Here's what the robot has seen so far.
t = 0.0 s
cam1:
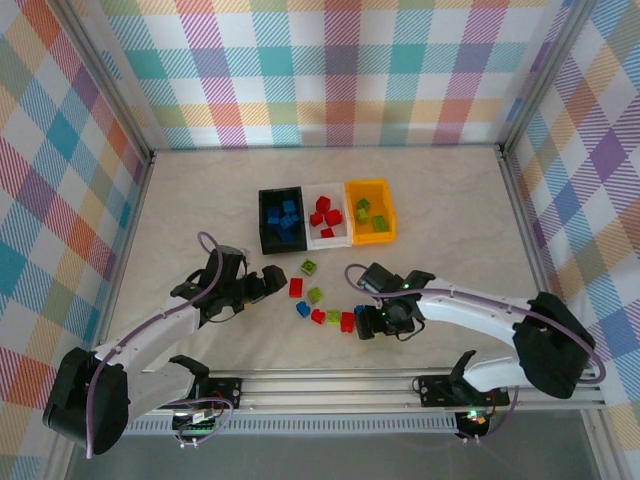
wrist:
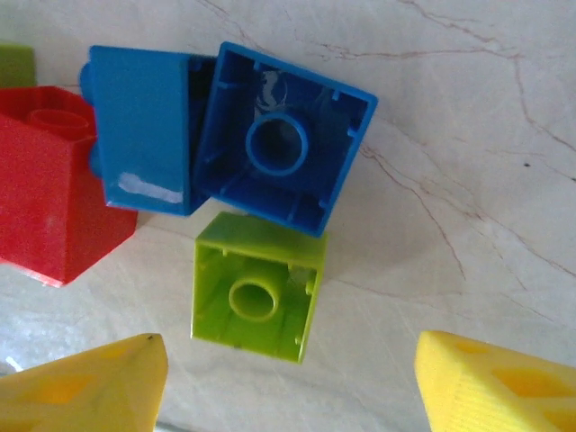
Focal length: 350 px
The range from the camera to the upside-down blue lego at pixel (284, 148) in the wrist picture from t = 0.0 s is 0.09 m.
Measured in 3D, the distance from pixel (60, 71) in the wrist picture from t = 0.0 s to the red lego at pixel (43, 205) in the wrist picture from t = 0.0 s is 0.04 m.
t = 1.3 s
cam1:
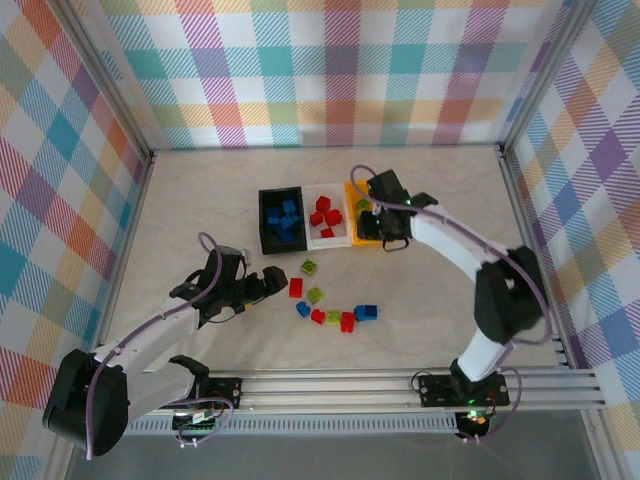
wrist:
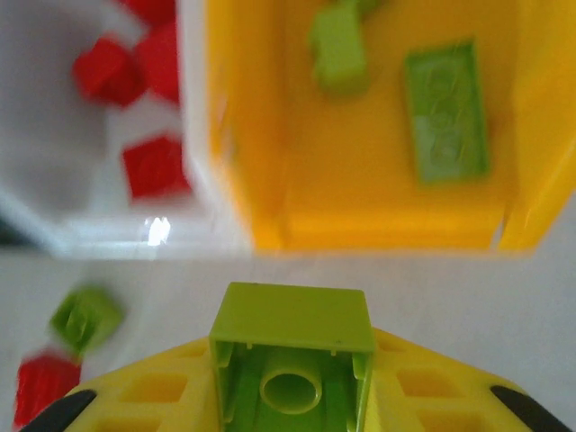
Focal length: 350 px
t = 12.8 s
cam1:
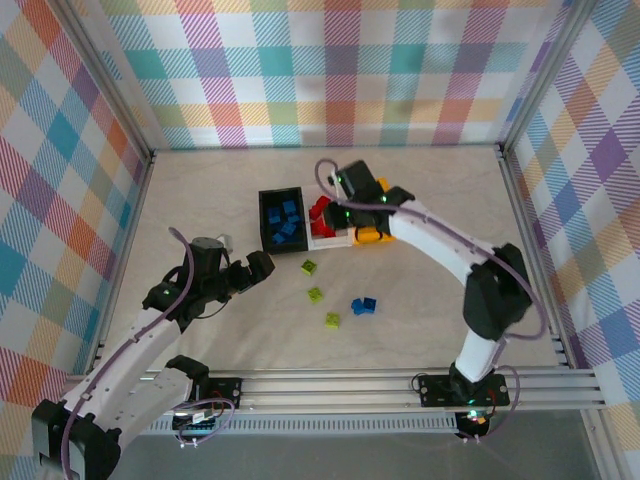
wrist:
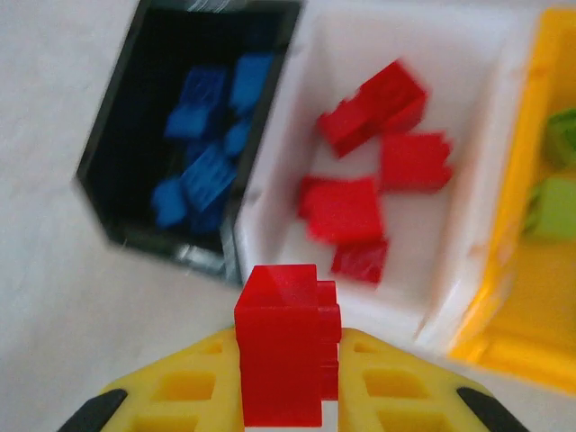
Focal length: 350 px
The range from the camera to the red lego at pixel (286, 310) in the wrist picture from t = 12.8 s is 0.08 m.
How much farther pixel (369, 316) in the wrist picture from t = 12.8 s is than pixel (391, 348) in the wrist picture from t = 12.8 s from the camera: 0.12 m.
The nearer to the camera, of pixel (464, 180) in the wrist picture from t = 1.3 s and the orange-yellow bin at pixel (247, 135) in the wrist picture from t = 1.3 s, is the orange-yellow bin at pixel (247, 135) in the wrist picture from t = 1.3 s.
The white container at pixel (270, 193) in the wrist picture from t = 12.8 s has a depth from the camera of 0.20 m.
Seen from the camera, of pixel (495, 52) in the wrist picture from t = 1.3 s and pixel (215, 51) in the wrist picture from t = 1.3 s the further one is pixel (495, 52) in the wrist picture from t = 1.3 s.
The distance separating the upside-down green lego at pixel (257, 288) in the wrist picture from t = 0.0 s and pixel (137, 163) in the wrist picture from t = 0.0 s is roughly 0.05 m.
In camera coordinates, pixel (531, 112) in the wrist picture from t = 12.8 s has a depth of 0.16 m.
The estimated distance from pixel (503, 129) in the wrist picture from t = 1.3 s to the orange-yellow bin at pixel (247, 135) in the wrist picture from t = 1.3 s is 0.11 m.
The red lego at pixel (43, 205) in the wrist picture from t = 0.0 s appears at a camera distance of 0.08 m.
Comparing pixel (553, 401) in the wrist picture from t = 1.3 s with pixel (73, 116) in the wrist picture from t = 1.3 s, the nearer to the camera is pixel (553, 401) in the wrist picture from t = 1.3 s.
